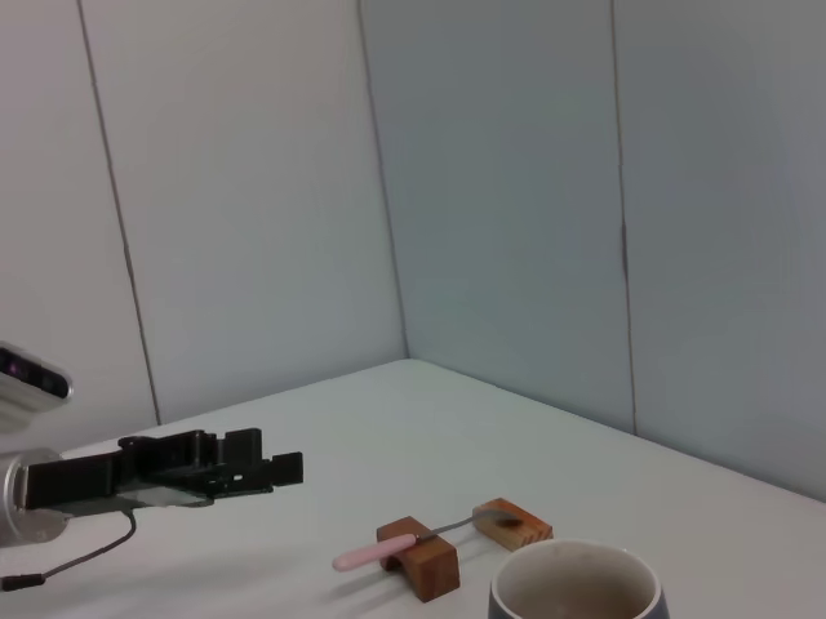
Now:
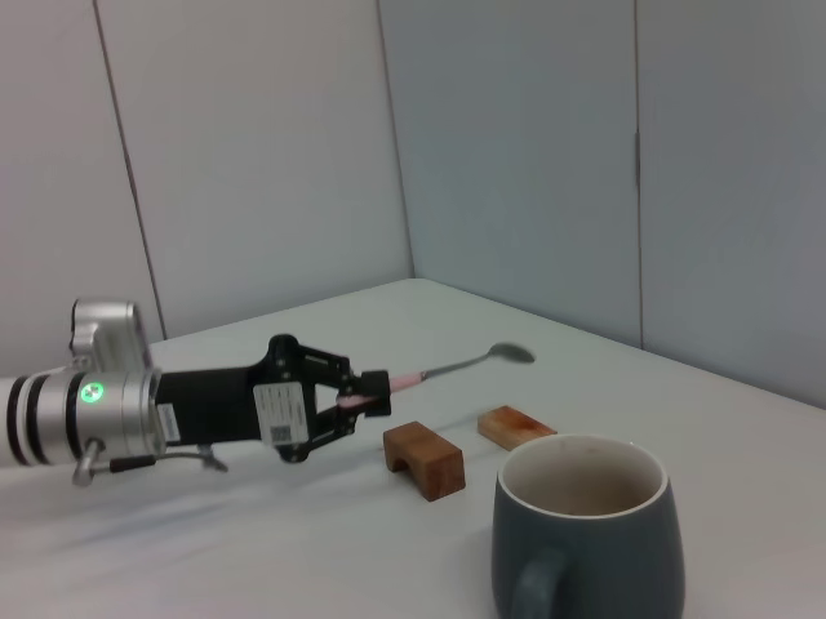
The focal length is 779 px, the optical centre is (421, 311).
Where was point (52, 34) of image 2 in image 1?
[54, 128]
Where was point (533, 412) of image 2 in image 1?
[527, 504]
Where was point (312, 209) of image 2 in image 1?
[307, 292]
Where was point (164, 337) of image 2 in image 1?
[158, 422]
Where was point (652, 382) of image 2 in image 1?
[645, 471]
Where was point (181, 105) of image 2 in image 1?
[179, 194]
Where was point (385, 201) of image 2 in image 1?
[378, 283]
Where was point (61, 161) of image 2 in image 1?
[59, 250]
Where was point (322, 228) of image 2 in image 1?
[316, 311]
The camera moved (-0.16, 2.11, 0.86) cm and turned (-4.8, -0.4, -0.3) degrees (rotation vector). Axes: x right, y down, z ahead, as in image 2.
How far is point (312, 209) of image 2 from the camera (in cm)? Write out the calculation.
Same point in image 1: (307, 292)
Lens distortion: small
With the camera's turn undone = (307, 292) rotated by (4.8, 0.4, 0.3) degrees = (312, 226)
Parallax in y = 226 − 209 = 17 px
Pixels from centre = 226 − 311 = -85 px
Depth = (focal length × move down − pixels from centre × move ahead) / parallax = (779 × 2.11 − (-85) × 0.86) / 17 = (1643.69 − (-73.1)) / 17 = 1716.79 / 17 = 101.0 cm
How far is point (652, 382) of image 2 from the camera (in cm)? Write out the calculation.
Same point in image 1: (645, 471)
Lens distortion: small
With the camera's turn undone = (645, 471) rotated by (4.8, 0.4, 0.3) degrees = (647, 405)
Parallax in y = 405 − 382 = 23 px
Pixels from centre = 405 − 311 = 94 px
Depth = (focal length × move down − pixels from centre × move ahead) / parallax = (779 × 2.11 − 94 × 0.86) / 23 = (1643.69 − 80.84) / 23 = 1562.85 / 23 = 68.0 cm
